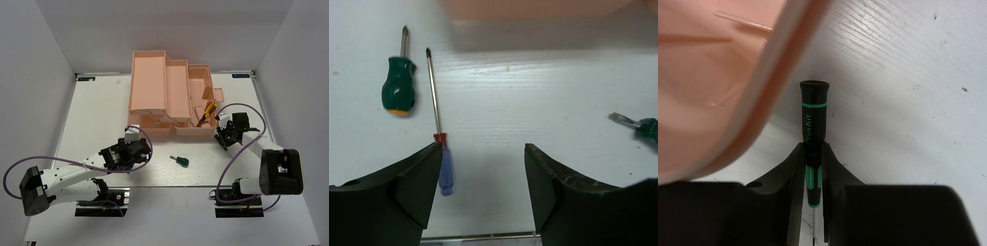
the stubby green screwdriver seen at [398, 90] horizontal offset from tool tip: Left: 89 mm
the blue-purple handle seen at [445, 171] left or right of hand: Left
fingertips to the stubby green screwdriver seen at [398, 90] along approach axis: 77 mm
